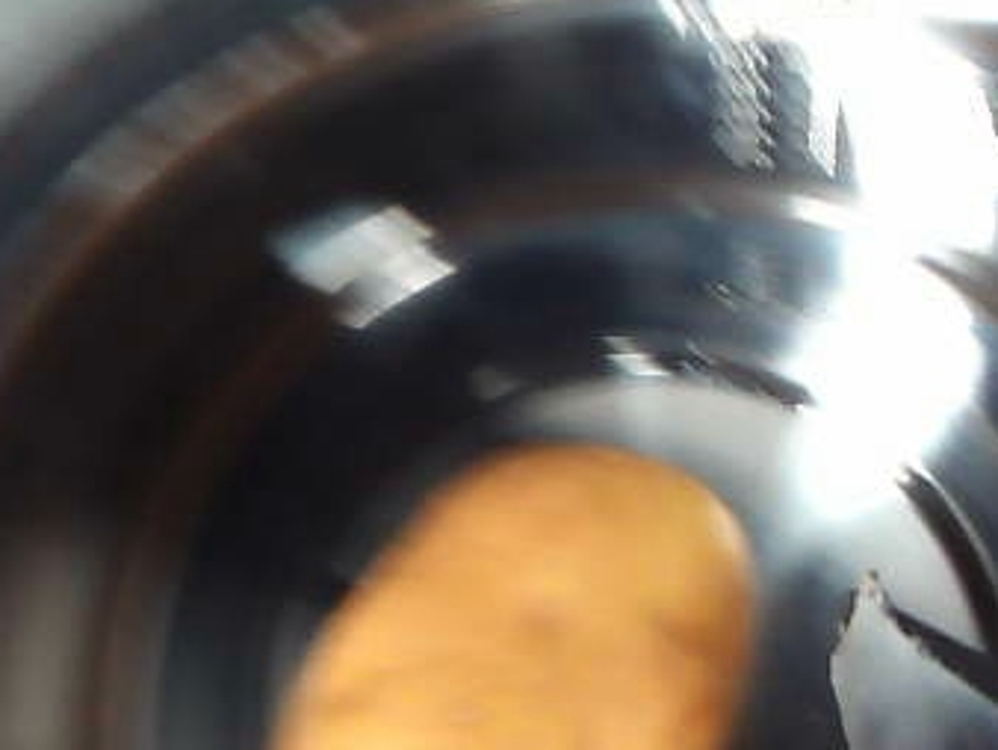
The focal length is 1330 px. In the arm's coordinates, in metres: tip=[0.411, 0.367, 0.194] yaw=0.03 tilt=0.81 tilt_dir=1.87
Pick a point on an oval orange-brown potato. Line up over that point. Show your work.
Oval orange-brown potato: at (509, 710)
Going straight down, the gripper lands at: (484, 713)
Error right in the image ≈ 0.004 m
Error up in the image ≈ 0.001 m
Image right, in the arm's axes = (cos(yaw), sin(yaw)) = (cos(0.03), sin(0.03)) = (1.000, 0.030)
Image up, in the arm's axes = (-sin(yaw), cos(yaw)) = (-0.030, 1.000)
Move = error right × image right + error up × image up = 0.004 × (1.000, 0.030) + 0.001 × (-0.030, 1.000) = (0.004, 0.001) m
Goal = tip + move = (0.411, 0.367) + (0.004, 0.001) = (0.415, 0.368) m
Distance to move = √(0.004² + 0.001²) = 0.004 m
Lined up before the move (within 0.02 m)? 0.004 < 0.02, so yes
